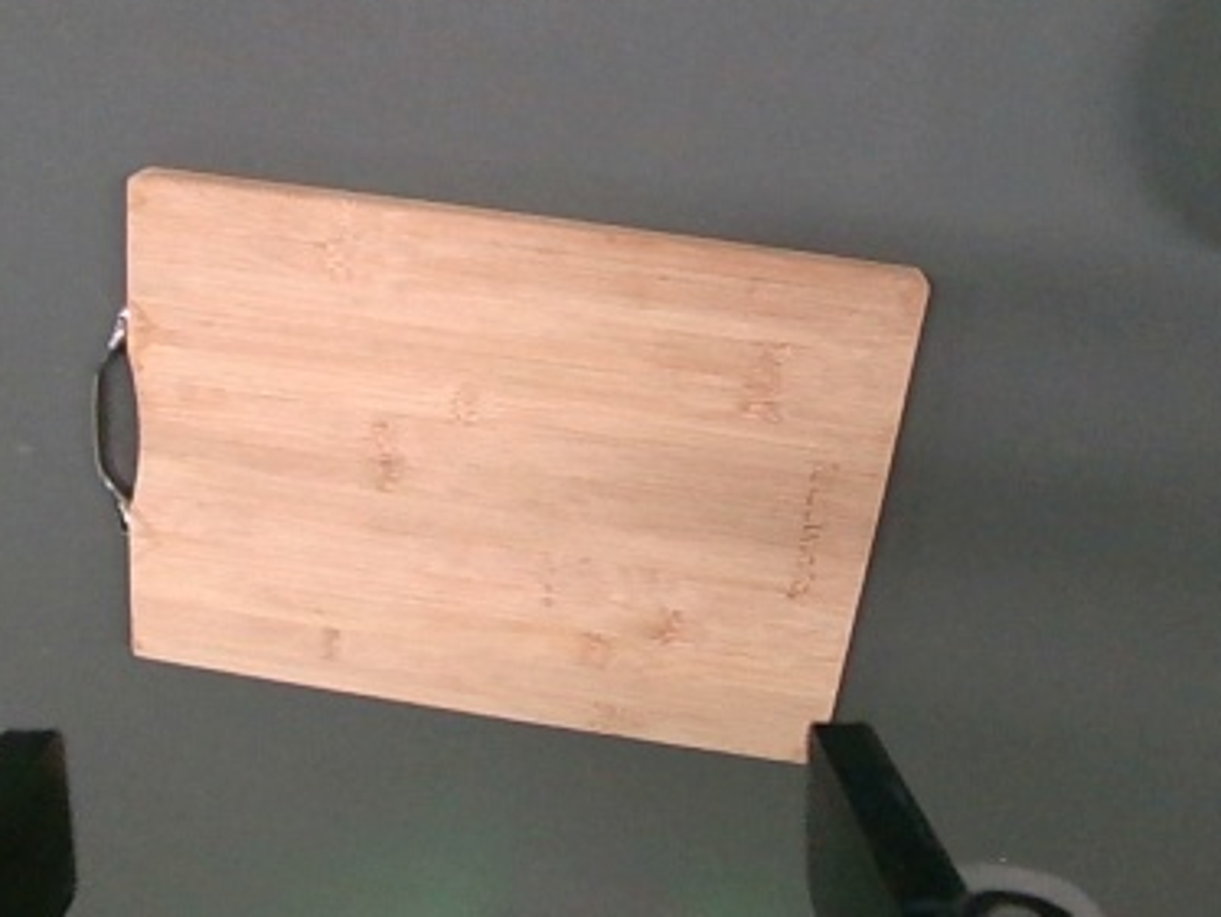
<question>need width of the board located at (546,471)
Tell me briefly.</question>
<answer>That'd be about 32.6 centimeters.</answer>
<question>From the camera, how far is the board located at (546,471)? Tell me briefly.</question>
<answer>Looks like 54.9 centimeters.</answer>
